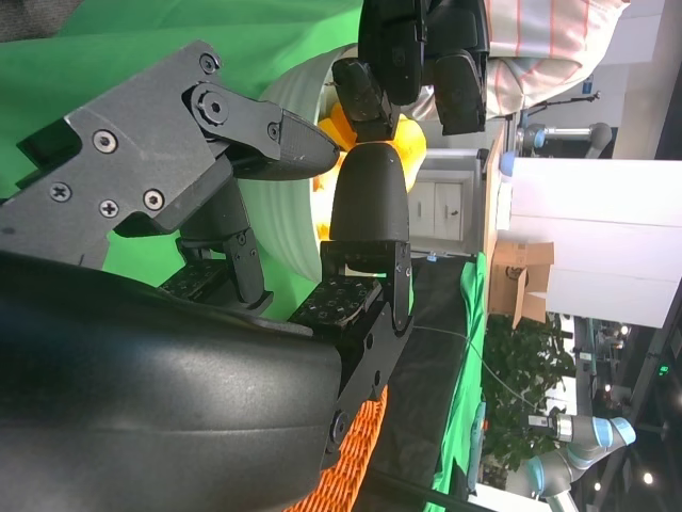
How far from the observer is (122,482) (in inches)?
2.64

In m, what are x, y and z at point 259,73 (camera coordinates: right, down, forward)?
(-0.072, -0.150, 0.341)

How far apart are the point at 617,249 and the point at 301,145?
2655 mm

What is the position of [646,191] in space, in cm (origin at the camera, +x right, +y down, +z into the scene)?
(153.1, -32.3, 208.9)

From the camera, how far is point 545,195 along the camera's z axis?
7.553ft

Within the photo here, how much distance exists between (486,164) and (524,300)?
0.955 m

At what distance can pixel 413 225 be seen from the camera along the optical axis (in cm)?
239.7

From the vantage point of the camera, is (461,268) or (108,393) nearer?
(108,393)

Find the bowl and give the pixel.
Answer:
(279, 209)

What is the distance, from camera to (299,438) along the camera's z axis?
96 millimetres

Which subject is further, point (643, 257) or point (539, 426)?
point (643, 257)

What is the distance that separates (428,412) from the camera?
0.967 metres

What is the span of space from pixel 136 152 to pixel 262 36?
1.075 feet

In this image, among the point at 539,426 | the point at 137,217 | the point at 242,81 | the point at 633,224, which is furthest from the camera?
the point at 633,224

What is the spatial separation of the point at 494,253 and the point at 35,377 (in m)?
2.487

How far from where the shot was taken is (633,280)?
2378mm

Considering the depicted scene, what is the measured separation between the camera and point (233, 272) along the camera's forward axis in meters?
0.176

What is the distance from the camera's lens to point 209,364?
7.8cm
